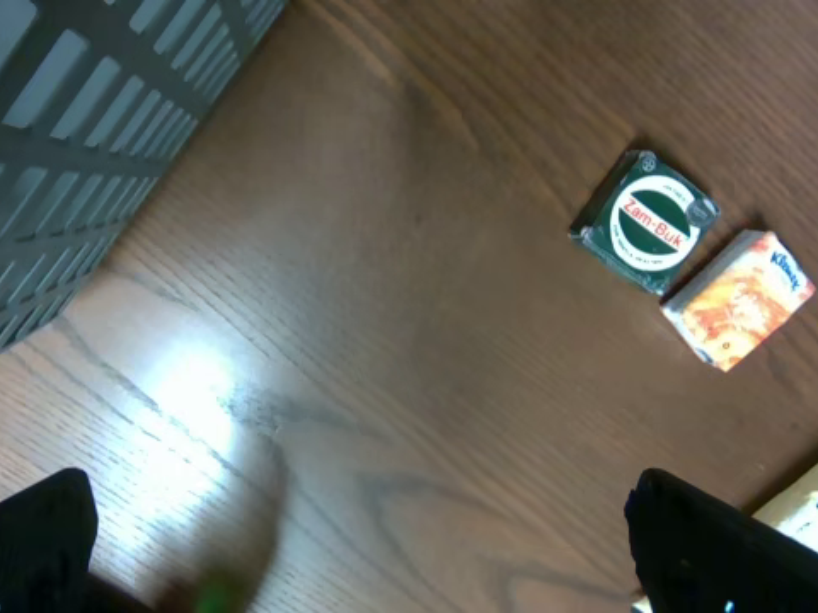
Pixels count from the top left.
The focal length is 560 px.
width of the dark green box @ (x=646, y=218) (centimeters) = 6.6
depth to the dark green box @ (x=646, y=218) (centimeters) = 32.6
